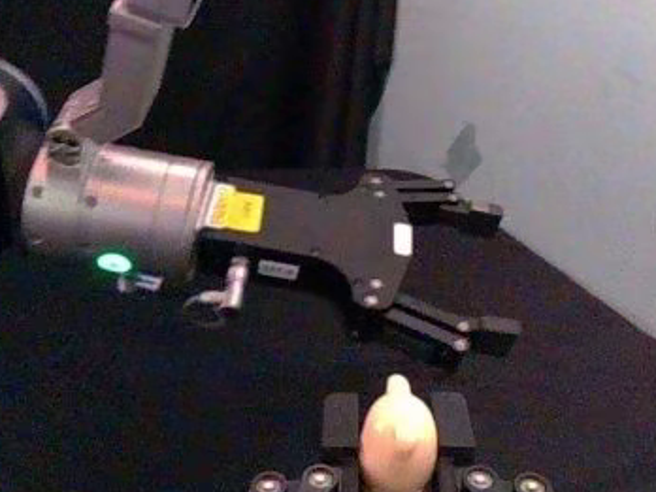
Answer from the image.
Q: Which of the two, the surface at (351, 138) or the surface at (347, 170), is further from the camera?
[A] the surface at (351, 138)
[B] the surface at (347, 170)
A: [A]
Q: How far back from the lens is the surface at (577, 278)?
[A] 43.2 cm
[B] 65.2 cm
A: [B]
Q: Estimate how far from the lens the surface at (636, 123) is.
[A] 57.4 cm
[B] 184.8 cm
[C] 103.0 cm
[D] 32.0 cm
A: [A]
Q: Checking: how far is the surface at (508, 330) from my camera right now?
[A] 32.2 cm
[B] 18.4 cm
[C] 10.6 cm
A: [A]
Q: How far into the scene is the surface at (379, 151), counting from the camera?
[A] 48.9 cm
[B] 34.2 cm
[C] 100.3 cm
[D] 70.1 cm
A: [C]
